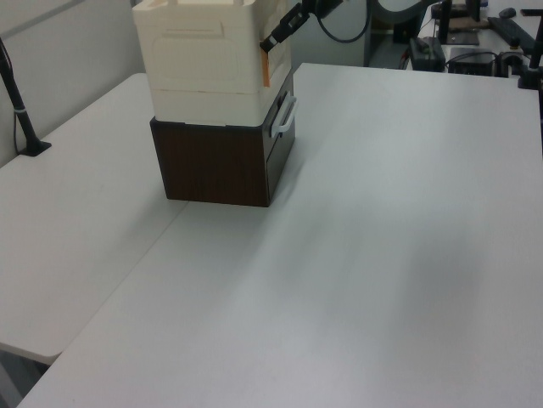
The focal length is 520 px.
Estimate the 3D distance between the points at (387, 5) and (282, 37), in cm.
23.6
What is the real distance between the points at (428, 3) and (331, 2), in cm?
19.8
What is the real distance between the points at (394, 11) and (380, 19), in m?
0.035
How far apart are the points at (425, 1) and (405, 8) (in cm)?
3.2
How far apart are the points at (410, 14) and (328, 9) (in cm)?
18.5
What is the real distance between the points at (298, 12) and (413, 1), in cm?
23.4
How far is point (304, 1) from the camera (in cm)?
94.3
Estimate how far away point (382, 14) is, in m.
0.827
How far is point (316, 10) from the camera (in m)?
0.947
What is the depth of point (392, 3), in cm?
80.4
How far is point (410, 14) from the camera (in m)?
0.816
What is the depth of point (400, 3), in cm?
80.1
